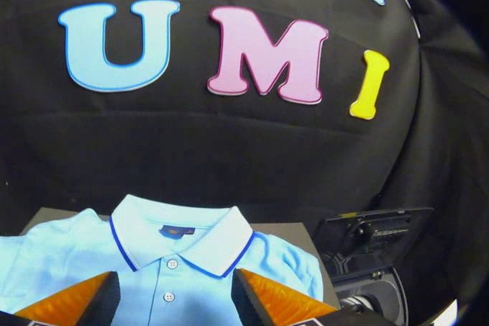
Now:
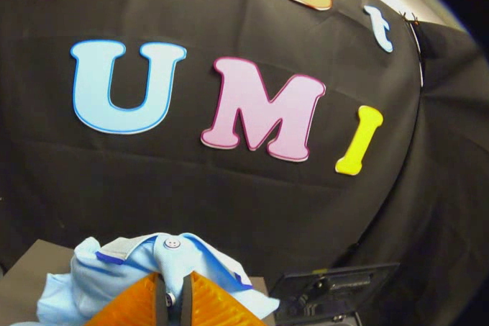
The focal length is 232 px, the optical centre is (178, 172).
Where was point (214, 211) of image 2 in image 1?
[232, 164]
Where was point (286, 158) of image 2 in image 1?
[299, 101]
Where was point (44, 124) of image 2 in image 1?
[41, 95]
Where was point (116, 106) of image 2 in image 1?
[113, 63]
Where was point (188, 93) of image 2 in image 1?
[188, 45]
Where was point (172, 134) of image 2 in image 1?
[176, 87]
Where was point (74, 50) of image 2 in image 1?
[62, 18]
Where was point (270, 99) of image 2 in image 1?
[273, 43]
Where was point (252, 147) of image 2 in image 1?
[263, 91]
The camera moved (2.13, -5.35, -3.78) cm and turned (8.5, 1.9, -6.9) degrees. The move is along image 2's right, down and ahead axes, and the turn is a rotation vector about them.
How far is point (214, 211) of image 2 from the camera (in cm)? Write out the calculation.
In image 1: (232, 164)
Lens distortion: too large to triangulate
Depth by eye ≈ 76.9 cm
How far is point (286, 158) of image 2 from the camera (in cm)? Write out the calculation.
In image 1: (299, 101)
Lens distortion: too large to triangulate
Depth by eye ≈ 68.8 cm
